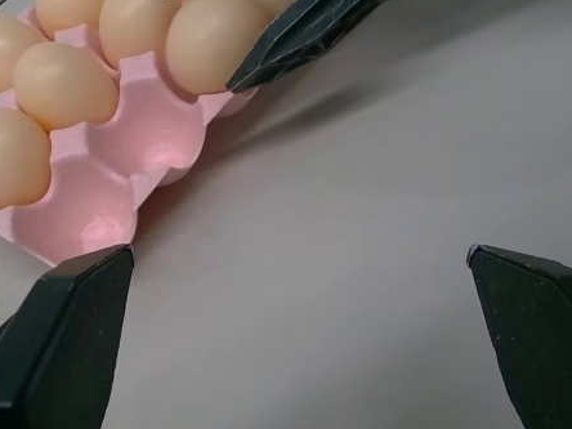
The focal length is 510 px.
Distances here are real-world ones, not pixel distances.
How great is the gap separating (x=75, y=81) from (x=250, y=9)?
0.265ft

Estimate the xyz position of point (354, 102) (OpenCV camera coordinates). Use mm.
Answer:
(33, -53, 247)

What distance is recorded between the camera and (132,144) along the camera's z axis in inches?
8.70

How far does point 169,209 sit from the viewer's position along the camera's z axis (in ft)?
0.735

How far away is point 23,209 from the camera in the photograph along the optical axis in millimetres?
195

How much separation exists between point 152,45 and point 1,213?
9.9 centimetres

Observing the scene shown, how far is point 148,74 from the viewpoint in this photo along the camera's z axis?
0.220m

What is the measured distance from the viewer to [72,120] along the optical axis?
211 millimetres

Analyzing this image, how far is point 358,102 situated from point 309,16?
0.208 feet

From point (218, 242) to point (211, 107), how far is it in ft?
0.188

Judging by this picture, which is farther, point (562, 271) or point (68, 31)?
point (68, 31)

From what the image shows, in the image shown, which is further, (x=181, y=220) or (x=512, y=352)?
(x=181, y=220)

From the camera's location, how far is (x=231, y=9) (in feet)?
0.710

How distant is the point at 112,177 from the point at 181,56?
0.058 meters

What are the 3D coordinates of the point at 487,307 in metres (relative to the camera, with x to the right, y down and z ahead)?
(0.039, 0.018, 0.101)

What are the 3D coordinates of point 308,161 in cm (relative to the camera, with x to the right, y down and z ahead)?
(1.0, -2.4, 23.0)

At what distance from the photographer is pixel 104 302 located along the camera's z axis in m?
0.082

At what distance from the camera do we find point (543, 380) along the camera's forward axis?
81 mm

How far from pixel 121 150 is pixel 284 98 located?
8.4 centimetres

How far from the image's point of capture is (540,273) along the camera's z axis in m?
0.083

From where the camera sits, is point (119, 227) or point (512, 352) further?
point (119, 227)
